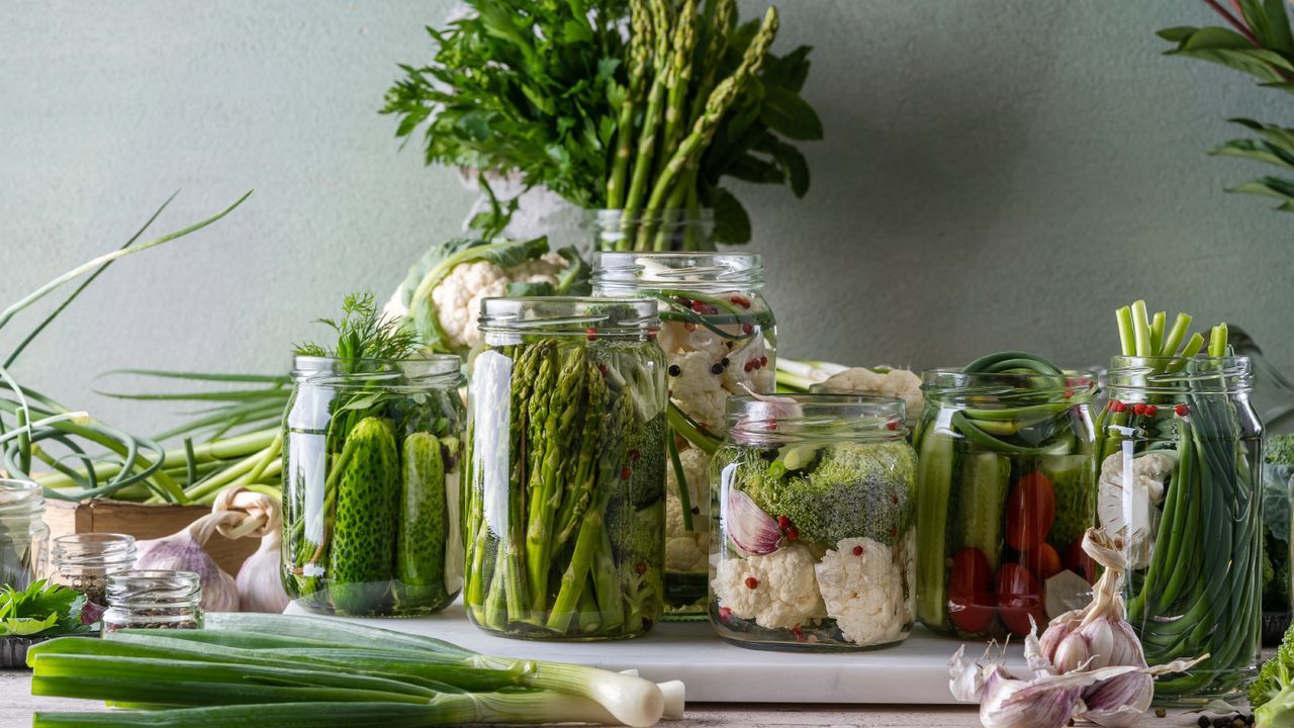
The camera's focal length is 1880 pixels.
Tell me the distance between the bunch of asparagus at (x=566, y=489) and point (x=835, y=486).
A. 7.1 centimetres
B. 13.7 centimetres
B. 13.7 centimetres
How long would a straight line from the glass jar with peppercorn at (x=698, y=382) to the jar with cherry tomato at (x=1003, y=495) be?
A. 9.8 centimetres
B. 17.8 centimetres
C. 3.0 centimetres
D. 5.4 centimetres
B. 17.8 centimetres
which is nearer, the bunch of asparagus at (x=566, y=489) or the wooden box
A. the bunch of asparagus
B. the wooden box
A. the bunch of asparagus
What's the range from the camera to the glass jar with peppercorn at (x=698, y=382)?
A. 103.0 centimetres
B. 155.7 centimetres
A. 103.0 centimetres
